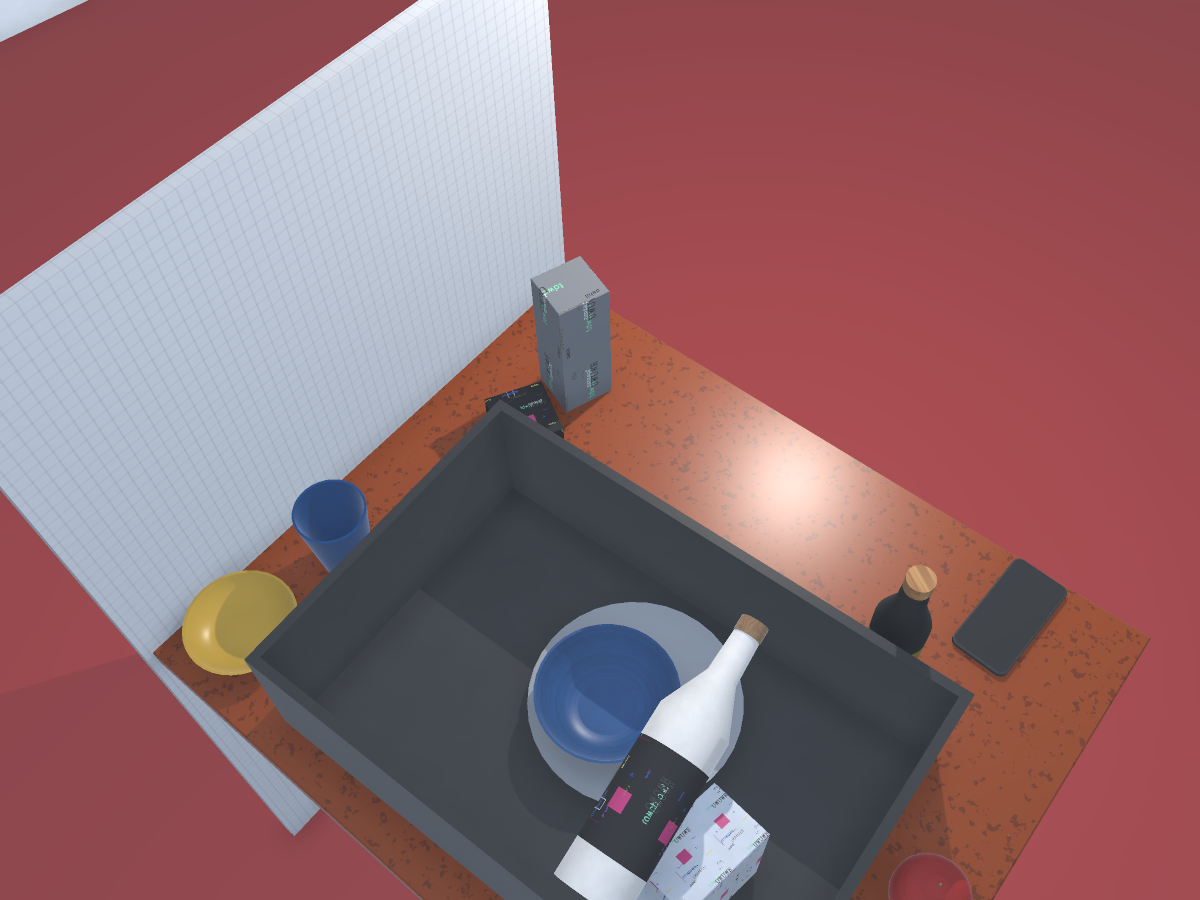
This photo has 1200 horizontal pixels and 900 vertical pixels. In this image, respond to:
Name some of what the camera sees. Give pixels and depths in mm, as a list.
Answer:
- phone (1009, 617): 1357 mm
- box (708, 852): 1125 mm

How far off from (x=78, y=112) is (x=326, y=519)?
6.904ft

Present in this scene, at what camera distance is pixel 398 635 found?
1366 millimetres

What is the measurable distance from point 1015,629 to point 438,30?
915mm

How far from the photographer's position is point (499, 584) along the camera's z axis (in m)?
1.400

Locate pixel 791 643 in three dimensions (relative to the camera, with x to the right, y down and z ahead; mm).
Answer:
(210, 212, 1286)

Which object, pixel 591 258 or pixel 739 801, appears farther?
pixel 591 258

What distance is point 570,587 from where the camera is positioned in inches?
54.96

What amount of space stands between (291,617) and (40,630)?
1.238 m

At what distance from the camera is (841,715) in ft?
4.268

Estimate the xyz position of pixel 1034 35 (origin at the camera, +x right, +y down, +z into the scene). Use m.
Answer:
(1.145, -1.092, 3.086)

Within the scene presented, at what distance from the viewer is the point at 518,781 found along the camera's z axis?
1.267m

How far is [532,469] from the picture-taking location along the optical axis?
1398 millimetres

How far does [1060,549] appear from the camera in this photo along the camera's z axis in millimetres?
2235

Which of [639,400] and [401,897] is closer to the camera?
[639,400]

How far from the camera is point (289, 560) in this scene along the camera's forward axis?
1.428 m

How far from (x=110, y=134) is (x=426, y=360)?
1887mm

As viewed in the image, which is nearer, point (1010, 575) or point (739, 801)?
point (739, 801)
